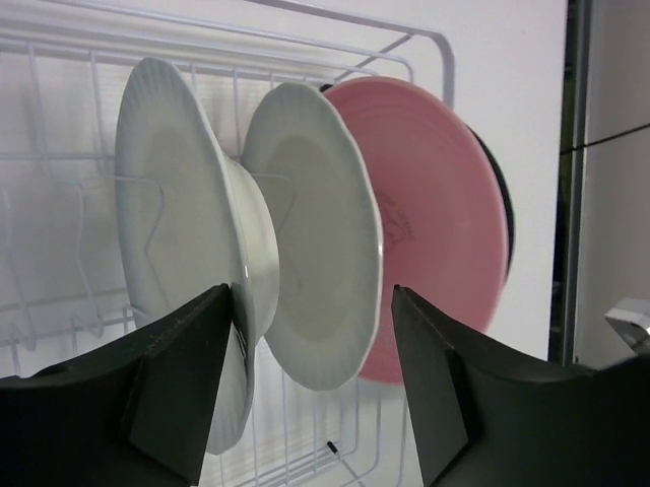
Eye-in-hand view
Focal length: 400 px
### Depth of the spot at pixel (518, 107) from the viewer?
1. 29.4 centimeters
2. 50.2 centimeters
2.

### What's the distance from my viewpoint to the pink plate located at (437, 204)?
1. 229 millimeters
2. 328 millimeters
1.

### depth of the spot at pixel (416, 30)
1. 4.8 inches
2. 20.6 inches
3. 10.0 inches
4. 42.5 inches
3.

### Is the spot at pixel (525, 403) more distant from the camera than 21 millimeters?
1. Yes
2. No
1.

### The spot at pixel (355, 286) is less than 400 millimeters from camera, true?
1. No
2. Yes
2.

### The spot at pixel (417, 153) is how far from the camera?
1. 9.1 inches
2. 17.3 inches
1.

